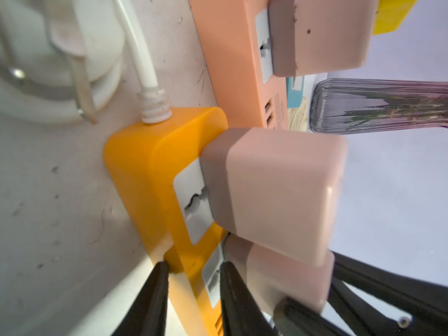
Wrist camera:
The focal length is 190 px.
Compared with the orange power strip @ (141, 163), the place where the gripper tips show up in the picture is lower.
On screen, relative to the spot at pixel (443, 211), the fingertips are lower.
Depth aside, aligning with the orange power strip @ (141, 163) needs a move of 0.018m left and 0.061m up.
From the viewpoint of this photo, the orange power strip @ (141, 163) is 0.062m away.
